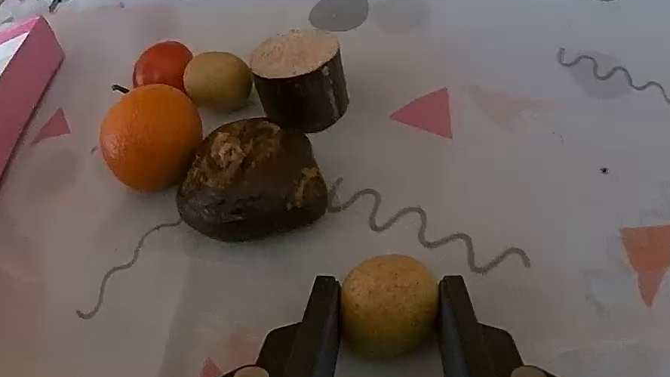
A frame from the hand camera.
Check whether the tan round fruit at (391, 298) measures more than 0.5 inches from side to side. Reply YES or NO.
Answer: YES
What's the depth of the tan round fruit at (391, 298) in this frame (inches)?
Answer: 4.1
